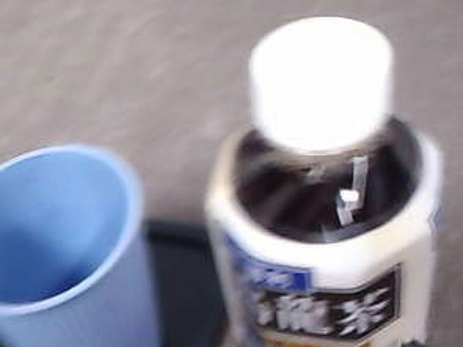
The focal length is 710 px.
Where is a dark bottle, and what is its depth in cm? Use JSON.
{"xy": [328, 280], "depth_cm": 18.0}
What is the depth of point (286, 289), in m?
0.187
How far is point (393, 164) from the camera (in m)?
0.175
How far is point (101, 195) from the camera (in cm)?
31.2
